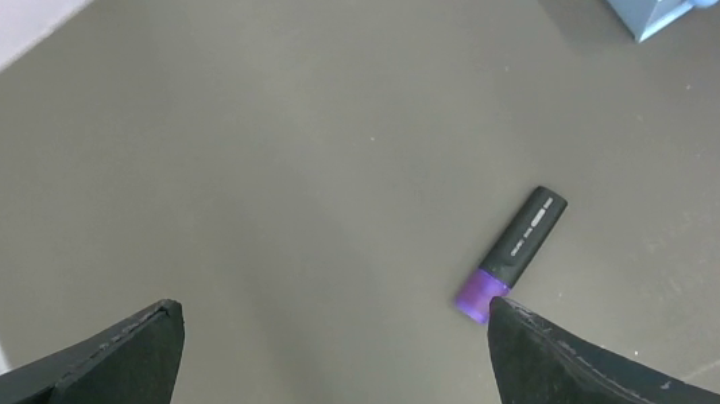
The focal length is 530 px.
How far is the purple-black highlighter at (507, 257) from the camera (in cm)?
36.6
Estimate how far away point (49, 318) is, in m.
0.472
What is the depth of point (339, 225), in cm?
41.2
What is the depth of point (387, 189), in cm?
40.5
